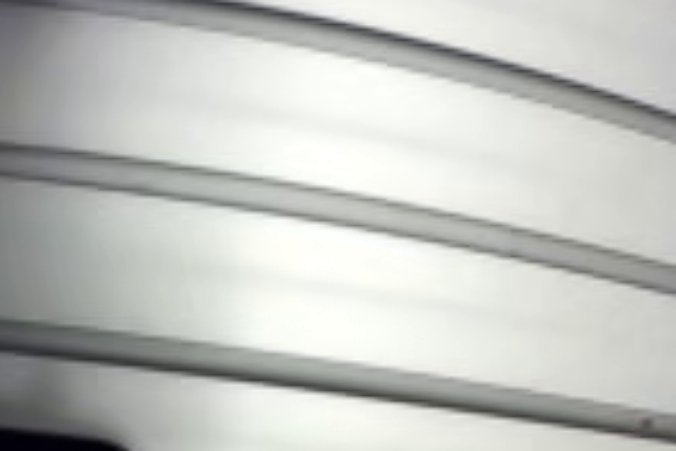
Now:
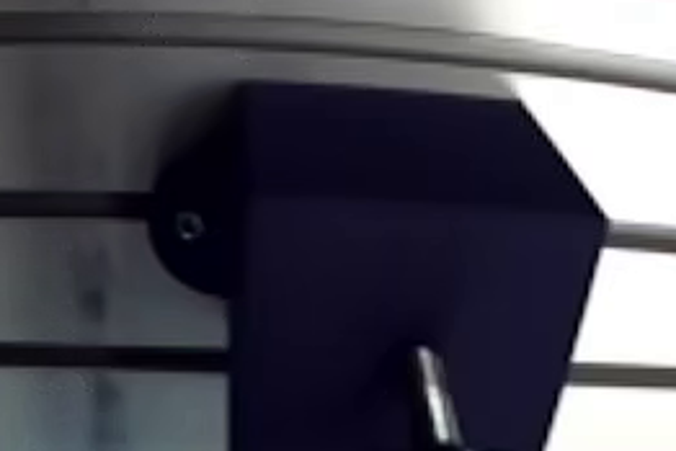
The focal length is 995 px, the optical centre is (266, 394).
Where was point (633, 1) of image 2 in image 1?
out of view
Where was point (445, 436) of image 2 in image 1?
moved
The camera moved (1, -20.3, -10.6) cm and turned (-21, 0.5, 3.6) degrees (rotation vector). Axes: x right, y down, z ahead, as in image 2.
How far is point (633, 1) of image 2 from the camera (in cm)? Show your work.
Same point in image 1: out of view, so can't triangulate
Depth by eye ≈ 22.9 cm
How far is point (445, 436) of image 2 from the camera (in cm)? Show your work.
Same point in image 1: it moved, so can't triangulate
Depth by eye ≈ 18.2 cm
